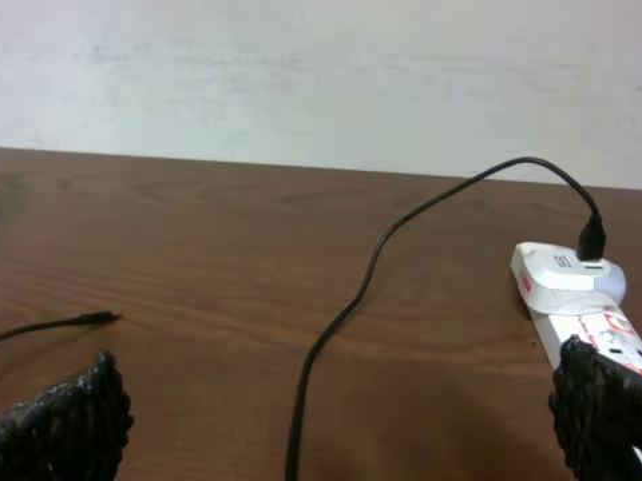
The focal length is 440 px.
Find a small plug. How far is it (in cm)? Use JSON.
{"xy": [591, 239], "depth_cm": 32.7}
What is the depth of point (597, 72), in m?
0.513
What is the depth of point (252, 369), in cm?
30.9
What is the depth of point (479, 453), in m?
0.256
